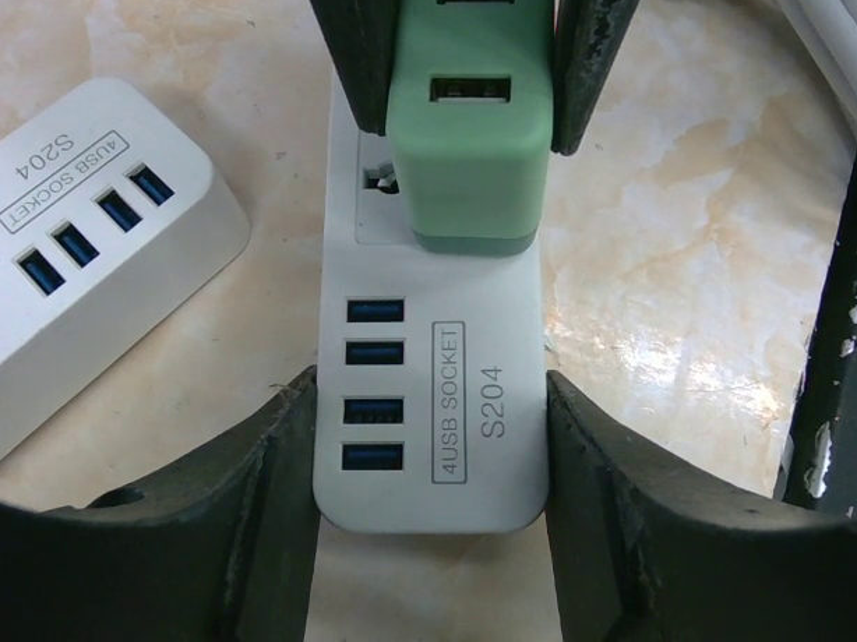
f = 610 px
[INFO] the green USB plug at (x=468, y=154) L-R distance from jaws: 0.005 meters to the right
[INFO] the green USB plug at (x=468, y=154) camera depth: 0.092 meters
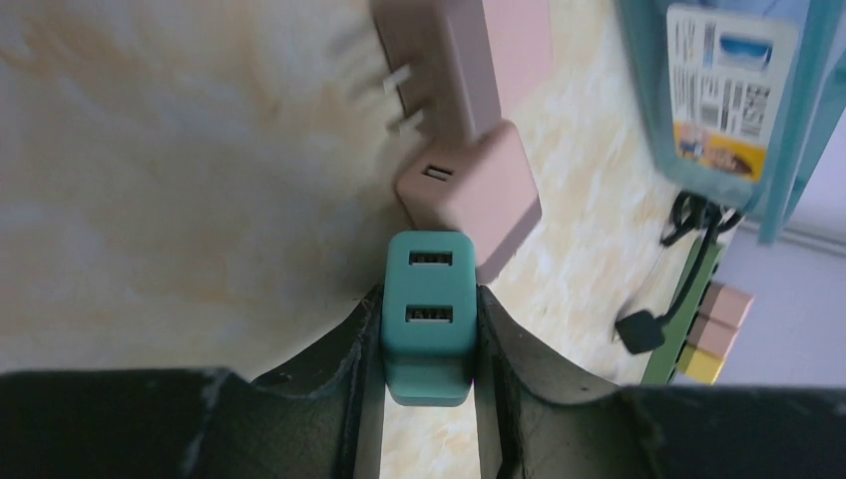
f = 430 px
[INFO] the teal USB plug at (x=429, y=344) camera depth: 0.112 meters
